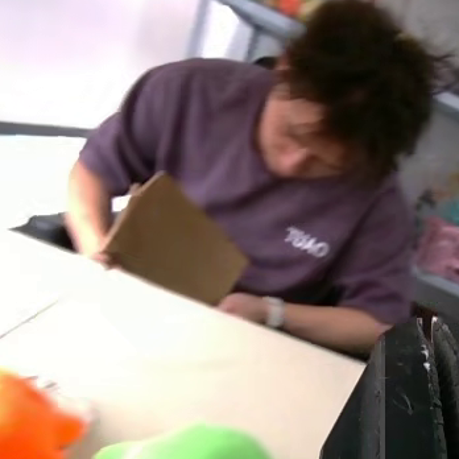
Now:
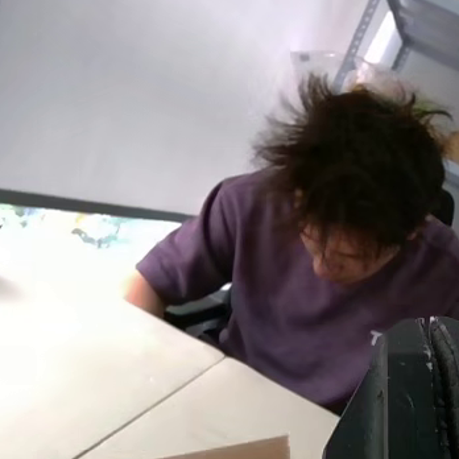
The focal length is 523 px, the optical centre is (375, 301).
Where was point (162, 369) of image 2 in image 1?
[35, 289]
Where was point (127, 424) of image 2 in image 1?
out of view
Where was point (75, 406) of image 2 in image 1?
out of view
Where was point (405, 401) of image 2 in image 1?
on the gripper
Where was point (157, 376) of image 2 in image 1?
[28, 296]
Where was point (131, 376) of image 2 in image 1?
out of view
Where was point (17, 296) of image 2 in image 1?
out of view
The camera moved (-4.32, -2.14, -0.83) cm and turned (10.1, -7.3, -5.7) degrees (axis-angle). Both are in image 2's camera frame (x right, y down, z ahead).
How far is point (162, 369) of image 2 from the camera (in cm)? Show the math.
Same point in image 1: (35, 289)
Lens distortion: too large to triangulate
Estimated depth ~ 54.1 cm
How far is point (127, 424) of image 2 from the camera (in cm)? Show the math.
Same point in image 1: out of view, so can't triangulate
Estimated depth ~ 43.7 cm
